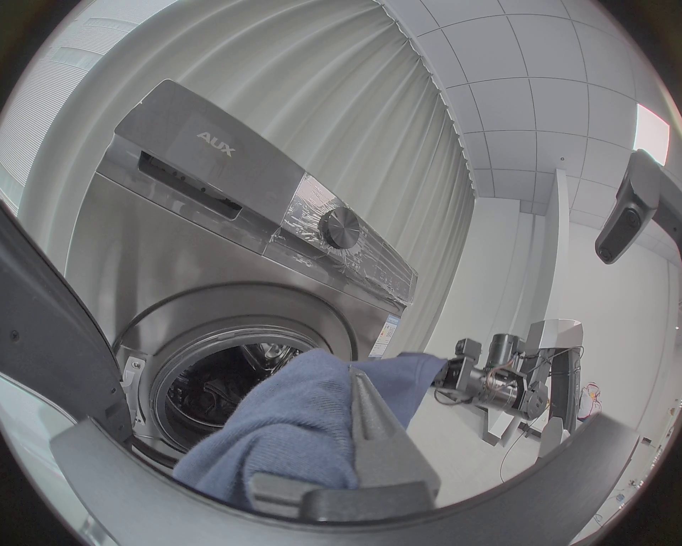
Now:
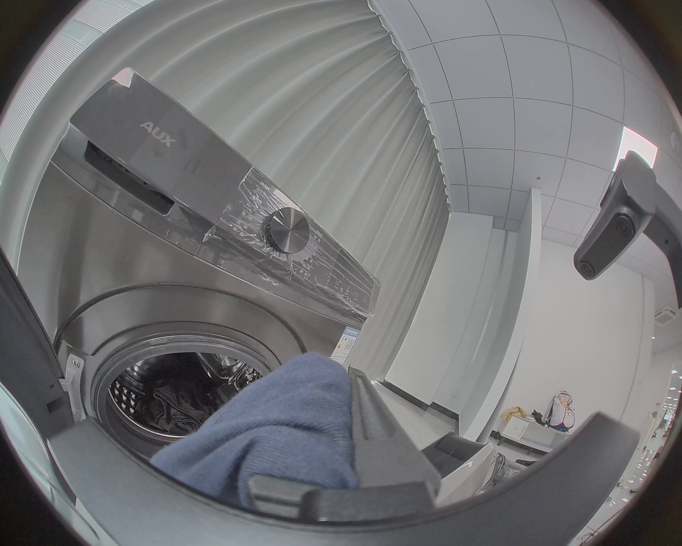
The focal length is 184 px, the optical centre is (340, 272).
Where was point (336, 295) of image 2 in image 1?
[382, 285]
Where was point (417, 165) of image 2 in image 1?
[439, 152]
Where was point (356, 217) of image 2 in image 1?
[384, 209]
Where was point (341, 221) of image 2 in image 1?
[372, 212]
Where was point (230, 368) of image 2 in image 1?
[273, 360]
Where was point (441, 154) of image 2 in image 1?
[462, 138]
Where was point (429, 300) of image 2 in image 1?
[458, 289]
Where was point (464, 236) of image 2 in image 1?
[491, 221]
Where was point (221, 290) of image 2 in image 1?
[284, 286]
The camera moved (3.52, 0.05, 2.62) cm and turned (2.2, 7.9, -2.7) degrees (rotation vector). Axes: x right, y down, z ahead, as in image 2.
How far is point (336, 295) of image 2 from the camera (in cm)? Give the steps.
In image 1: (382, 285)
Lens distortion: small
Corrected for the turn = (382, 285) rotated by (-2.2, -7.9, 2.7) degrees = (355, 293)
Disparity in x = 355 - 336 = 19 px
Pixels from centre = 355 - 340 = 15 px
Depth = (focal length * move right - pixels from centre * move ahead) / disparity = (184 * 3.52 - 15 * 2.62) / 19 = (647.68 - 39.3) / 19 = 608.38 / 19 = 32.0 cm
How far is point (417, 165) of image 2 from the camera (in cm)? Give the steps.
In image 1: (439, 152)
Lens distortion: too large to triangulate
Depth: about 152.9 cm
